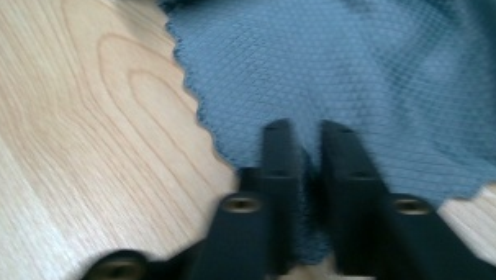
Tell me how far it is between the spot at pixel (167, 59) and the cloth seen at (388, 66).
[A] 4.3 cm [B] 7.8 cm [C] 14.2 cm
[B] 7.8 cm
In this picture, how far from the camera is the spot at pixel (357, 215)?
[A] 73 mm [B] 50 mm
[A] 73 mm
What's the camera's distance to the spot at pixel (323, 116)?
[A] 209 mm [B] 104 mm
[B] 104 mm
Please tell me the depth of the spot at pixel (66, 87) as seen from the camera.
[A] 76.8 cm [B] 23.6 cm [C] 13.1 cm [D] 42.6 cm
[C] 13.1 cm
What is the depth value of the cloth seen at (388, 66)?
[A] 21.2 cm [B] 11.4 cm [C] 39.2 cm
[B] 11.4 cm
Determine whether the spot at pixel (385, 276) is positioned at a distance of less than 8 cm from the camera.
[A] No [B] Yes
[B] Yes
